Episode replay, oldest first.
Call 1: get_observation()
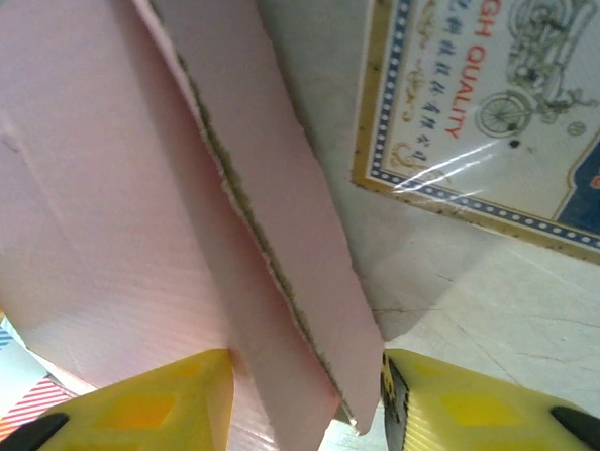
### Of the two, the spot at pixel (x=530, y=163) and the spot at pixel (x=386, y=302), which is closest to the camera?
the spot at pixel (x=530, y=163)

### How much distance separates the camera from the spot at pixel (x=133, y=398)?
2.8 inches

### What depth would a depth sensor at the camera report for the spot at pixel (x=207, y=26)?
3.0 inches

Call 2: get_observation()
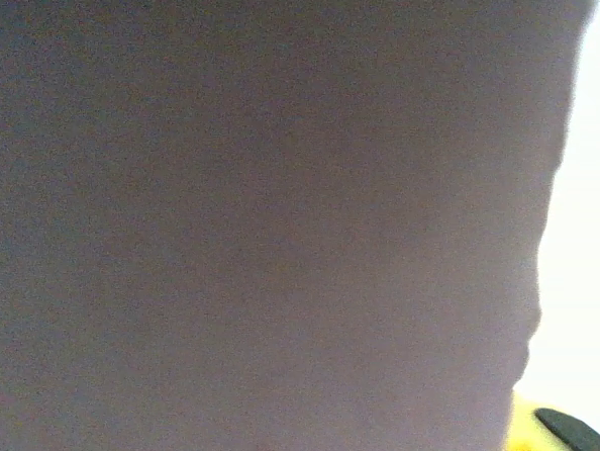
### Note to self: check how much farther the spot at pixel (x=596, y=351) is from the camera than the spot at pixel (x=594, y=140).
4.4 inches

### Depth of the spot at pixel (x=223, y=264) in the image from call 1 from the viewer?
3.7 inches

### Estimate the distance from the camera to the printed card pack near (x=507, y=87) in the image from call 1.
2.3 inches

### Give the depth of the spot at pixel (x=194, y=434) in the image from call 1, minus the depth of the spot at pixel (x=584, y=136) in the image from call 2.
-1.9 inches

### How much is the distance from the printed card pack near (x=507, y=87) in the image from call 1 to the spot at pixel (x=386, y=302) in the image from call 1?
3.4 inches

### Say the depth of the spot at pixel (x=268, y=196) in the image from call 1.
3.6 inches

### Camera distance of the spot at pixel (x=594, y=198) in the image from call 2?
5.1 inches

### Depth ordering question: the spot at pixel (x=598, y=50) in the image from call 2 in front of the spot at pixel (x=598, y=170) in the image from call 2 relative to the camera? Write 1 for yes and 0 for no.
1

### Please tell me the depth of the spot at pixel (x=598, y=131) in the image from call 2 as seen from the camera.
4.3 inches

